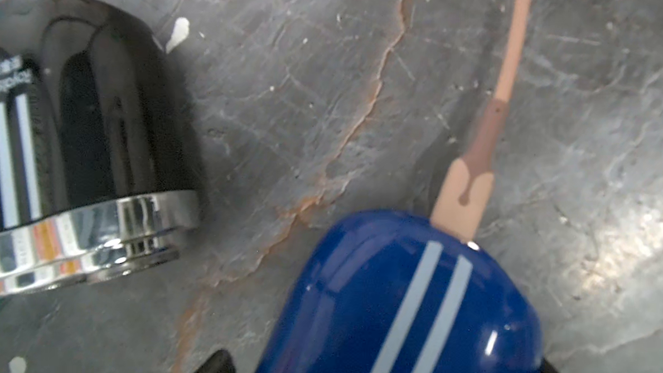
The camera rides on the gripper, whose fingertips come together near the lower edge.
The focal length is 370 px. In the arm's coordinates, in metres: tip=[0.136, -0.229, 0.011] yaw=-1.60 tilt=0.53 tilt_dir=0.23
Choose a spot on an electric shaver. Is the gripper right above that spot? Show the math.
Electric shaver: pixel (395, 310)
Going straight down, the gripper lands at: (375, 363)
Gap right in the image ~ 0.007 m
Gap up in the image ~ 0.019 m
Image right, in the arm's axes = (cos(yaw), sin(yaw)) = (cos(-1.60), sin(-1.60)) = (-0.029, -1.000)
Image up, in the arm's axes = (-sin(yaw), cos(yaw)) = (1.000, -0.029)
Move = gap right * image right + gap up * image up = 0.007 * (-0.029, -1.000) + 0.019 * (1.000, -0.029) = (0.019, -0.008) m
New position = tip + move = (0.136, -0.229) + (0.019, -0.008) = (0.155, -0.237) m
Length of the move = sqrt(0.019**2 + (-0.008)**2) = 0.021 m
Lined up (within 0.02 m)? 0.021 >= 0.02, so no
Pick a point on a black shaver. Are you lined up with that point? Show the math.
Black shaver: pixel (76, 136)
Going straight down, the gripper lands at: (375, 363)
Gap right in the image ~ -0.068 m
Gap up in the image ~ 0.053 m
Image right, in the arm's axes = (cos(yaw), sin(yaw)) = (cos(-1.60), sin(-1.60)) = (-0.029, -1.000)
Image up, in the arm's axes = (-sin(yaw), cos(yaw)) = (1.000, -0.029)
Move = gap right * image right + gap up * image up = -0.068 * (-0.029, -1.000) + 0.053 * (1.000, -0.029) = (0.055, 0.066) m
New position = tip + move = (0.136, -0.229) + (0.055, 0.066) = (0.191, -0.163) m
Length of the move = sqrt(0.055**2 + 0.066**2) = 0.086 m
Lined up (within 0.02 m)? 0.086 >= 0.02, so no
